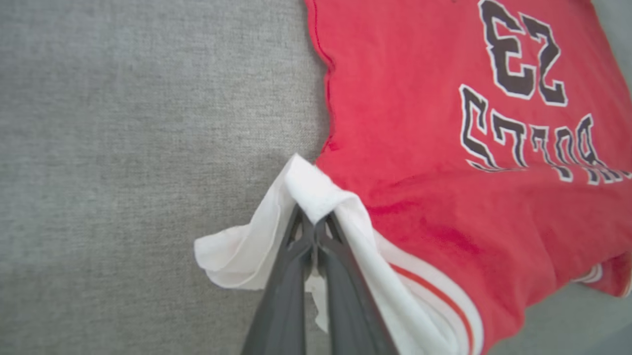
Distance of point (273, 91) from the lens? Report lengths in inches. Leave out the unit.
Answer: 4.5
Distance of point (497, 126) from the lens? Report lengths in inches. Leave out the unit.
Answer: 6.0
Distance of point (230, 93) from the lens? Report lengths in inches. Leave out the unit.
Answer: 4.3
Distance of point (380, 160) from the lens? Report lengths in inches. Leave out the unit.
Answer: 4.9
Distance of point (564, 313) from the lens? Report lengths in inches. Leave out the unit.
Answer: 5.9
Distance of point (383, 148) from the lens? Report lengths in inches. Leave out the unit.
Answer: 4.9
